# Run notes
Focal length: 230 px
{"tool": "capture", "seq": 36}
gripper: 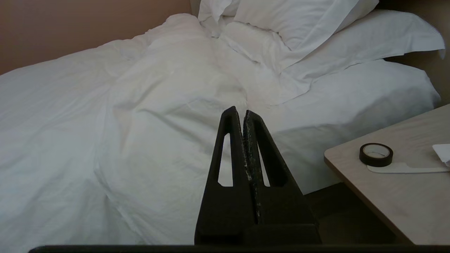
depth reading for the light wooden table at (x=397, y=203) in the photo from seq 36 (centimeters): 37
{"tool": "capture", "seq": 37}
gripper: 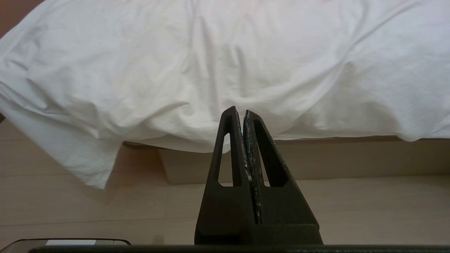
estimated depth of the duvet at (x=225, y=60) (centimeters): 42
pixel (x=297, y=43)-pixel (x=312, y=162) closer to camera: pixel (x=297, y=43)
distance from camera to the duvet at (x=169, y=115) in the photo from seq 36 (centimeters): 45
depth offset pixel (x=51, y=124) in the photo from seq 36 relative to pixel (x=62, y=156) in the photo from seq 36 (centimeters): 13
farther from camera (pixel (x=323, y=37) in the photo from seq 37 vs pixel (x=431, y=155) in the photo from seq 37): pixel (x=431, y=155) in the photo from seq 37
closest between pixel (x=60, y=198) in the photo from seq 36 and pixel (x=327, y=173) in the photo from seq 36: pixel (x=60, y=198) in the photo from seq 36
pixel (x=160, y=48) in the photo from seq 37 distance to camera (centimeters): 42
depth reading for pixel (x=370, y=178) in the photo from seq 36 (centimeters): 42
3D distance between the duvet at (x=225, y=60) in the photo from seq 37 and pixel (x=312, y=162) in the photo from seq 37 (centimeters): 54
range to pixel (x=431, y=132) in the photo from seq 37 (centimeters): 50
